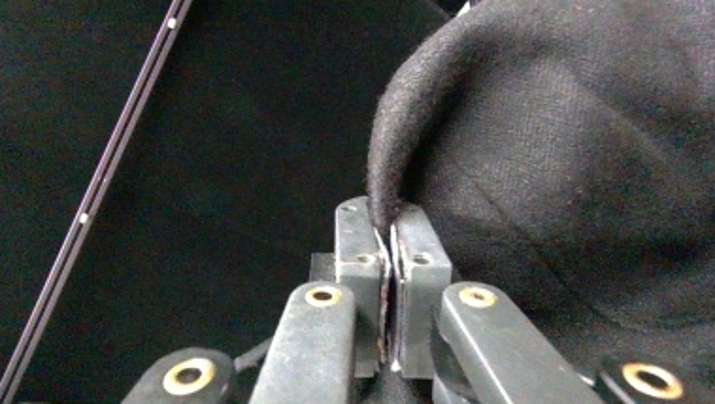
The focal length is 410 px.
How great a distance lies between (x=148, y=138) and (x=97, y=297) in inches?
17.70

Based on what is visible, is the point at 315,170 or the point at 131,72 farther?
the point at 315,170

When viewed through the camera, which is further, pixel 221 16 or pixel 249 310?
pixel 249 310

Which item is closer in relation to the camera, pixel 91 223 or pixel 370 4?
pixel 91 223

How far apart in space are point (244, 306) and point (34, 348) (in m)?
0.533

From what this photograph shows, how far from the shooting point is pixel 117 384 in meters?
1.138

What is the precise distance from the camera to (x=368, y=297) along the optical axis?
0.280 ft

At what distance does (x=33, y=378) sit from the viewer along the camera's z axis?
103.8cm

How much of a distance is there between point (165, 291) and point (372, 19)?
101.3 centimetres

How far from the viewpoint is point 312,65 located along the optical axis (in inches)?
47.34

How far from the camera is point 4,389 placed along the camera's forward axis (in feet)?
3.193

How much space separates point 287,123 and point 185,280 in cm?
54.3

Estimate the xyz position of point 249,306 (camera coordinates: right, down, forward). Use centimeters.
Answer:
(-33.6, 32.7, 126.3)

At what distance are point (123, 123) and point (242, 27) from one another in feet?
1.316

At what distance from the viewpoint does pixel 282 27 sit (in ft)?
3.750

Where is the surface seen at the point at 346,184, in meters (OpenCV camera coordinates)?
(-0.038, -0.057, 1.324)

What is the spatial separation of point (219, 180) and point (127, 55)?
0.384 metres

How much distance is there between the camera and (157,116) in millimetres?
1046

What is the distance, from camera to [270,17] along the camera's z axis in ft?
3.696

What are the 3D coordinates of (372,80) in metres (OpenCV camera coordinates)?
(0.046, -0.382, 1.294)

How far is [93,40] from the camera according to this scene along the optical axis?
3.110 ft
